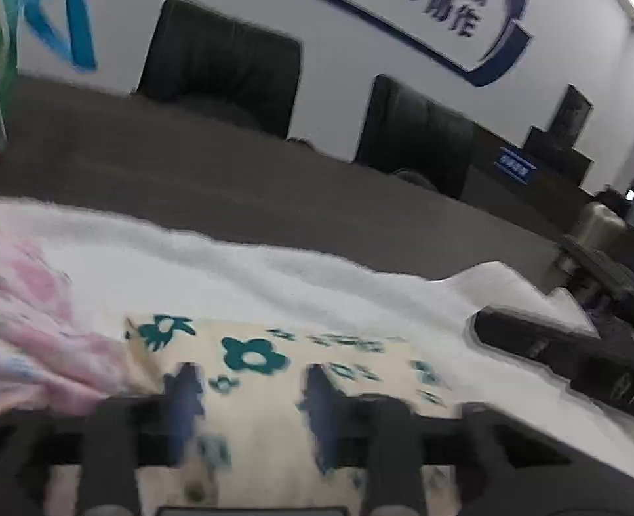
Would you say the dark table at (254, 192) is behind the white towel at (319, 278), depth-wise, from the camera's view?
A. No
B. Yes
=> B
Would you say the spot at (283, 472) is behind the spot at (427, 142), depth-wise, from the camera's view?
A. No
B. Yes
=> A
Would you say the spot at (294, 467) is behind the spot at (556, 71), depth-wise, from the camera's view?
A. Yes
B. No
=> B
Would you say the spot at (25, 285) is behind the spot at (351, 237), depth-wise, from the camera's view?
A. Yes
B. No
=> B
how far is it the white towel at (319, 278) to the dark table at (254, 192)
A. 170 mm
B. 76 mm
C. 113 mm
D. 254 mm
=> A
How far is the spot at (33, 83) from me, looking through this camera?
A. 1120 mm
B. 788 mm
C. 554 mm
=> C
